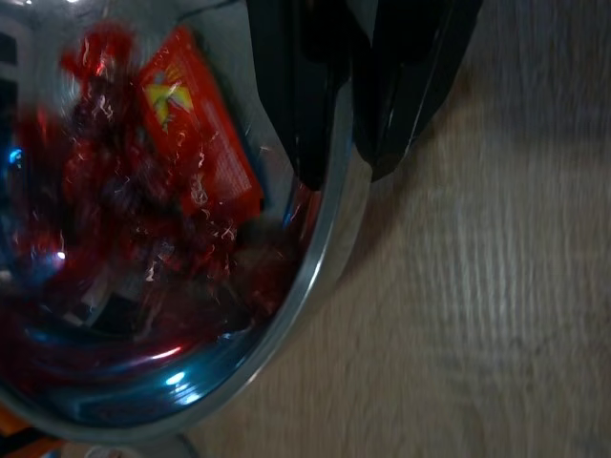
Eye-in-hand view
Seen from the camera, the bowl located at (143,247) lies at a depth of 15 centimetres.
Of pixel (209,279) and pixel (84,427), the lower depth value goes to pixel (84,427).
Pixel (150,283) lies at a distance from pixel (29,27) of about 12 centimetres.
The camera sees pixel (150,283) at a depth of 15 centimetres.
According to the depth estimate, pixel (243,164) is 13 centimetres from the camera.
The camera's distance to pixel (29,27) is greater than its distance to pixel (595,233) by 4 centimetres.
